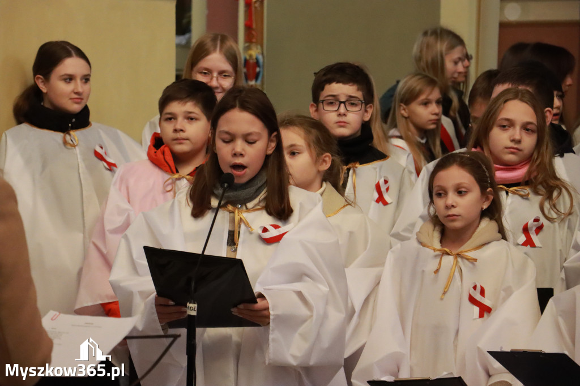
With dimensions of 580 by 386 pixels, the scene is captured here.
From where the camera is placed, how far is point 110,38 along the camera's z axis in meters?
11.8

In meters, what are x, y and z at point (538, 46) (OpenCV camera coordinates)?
(1.90, -1.12, 11.74)

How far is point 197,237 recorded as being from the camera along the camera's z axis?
668cm

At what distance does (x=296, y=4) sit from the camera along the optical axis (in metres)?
15.4

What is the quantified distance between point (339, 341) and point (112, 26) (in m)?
5.94

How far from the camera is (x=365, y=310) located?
25.3ft

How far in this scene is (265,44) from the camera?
15.2m

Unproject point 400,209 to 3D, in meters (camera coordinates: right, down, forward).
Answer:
(0.68, 0.10, 9.58)

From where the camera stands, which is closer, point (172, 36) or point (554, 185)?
point (554, 185)

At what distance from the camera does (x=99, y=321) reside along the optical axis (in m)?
4.57

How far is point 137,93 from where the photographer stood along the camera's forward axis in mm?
12078

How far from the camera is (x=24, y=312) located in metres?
3.68

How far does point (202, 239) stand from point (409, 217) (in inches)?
105

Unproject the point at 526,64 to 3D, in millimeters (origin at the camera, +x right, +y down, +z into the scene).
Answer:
(1549, -844, 10094)

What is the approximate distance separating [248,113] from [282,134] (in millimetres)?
1585

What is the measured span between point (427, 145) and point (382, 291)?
4003 millimetres

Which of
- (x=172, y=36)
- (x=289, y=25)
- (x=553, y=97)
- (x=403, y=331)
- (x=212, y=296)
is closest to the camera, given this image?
(x=212, y=296)

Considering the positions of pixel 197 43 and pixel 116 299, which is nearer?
pixel 116 299

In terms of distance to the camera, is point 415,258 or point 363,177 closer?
point 415,258

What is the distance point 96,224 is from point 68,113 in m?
0.97

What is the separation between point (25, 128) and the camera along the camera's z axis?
9594mm

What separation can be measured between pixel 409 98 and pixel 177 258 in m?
5.97

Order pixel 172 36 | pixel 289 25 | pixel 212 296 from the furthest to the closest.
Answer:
pixel 289 25, pixel 172 36, pixel 212 296
